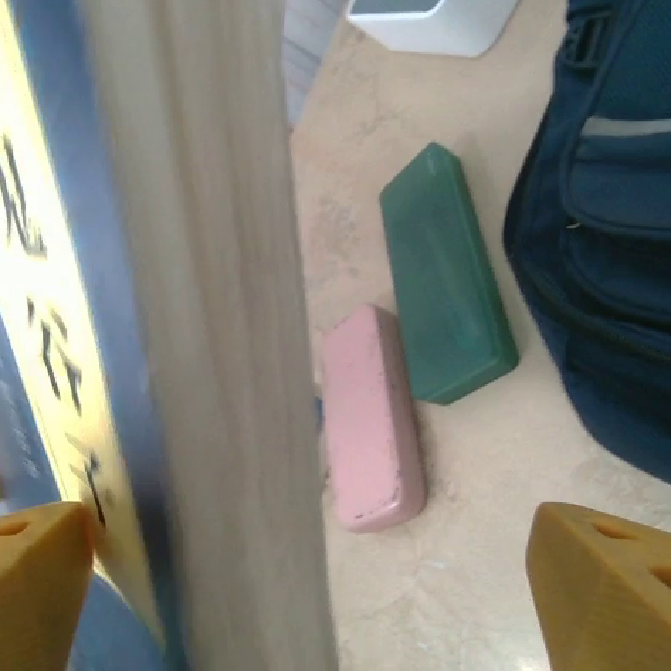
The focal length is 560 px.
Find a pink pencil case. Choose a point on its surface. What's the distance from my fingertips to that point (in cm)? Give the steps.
Where the fingertips would meet: pixel (317, 540), depth ≈ 9.4 cm
Pink pencil case: pixel (370, 433), depth ≈ 38.6 cm
Ahead = object depth − fingertip depth = 38.6 − 9.4 = 29.2 cm
Right of the fingertips ≈ 4.0 cm
Down from the fingertips ≈ 3.7 cm
Total distance = √(ahead² + right² + down²) = √(29.2² + 4.0² + 3.7²) = 29.7 cm
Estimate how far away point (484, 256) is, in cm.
37.1
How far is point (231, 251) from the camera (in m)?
0.071
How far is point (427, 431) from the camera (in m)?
0.379
